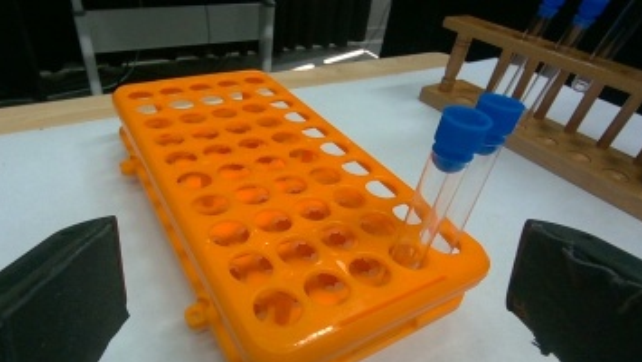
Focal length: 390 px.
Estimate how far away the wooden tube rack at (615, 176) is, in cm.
30.3
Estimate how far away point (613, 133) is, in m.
0.339
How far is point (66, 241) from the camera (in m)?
0.073
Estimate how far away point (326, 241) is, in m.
0.185
